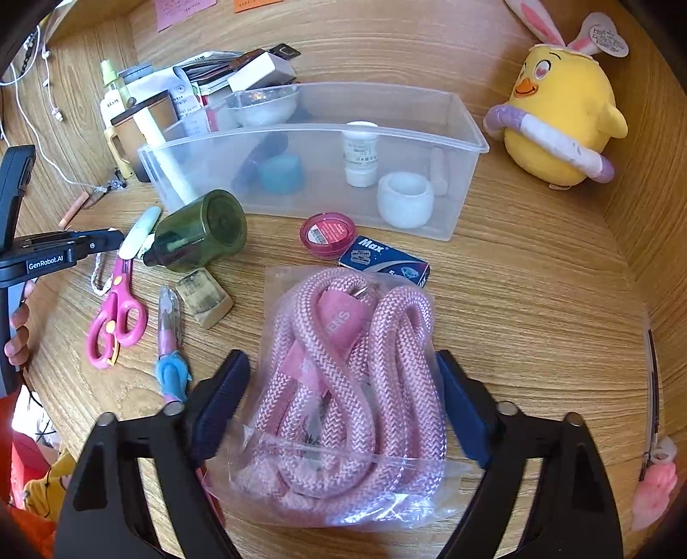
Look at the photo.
Looking at the surface at 514,233 and the surface at 242,324, the one further back is the surface at 514,233.
In this image, the depth of the surface at 142,302 is roughly 15.4 centimetres.
From the viewpoint of this photo, the surface at 536,385 is 10.4 centimetres away.
A straight line from the surface at 256,283 to the surface at 536,385 would be 17.3 centimetres long.
The camera is separated from the surface at 435,381 by 9.4 centimetres.
The surface at 223,156 is at a depth of 15.5 centimetres.
The z-distance from the camera to the surface at 256,283 is 15.8 centimetres.
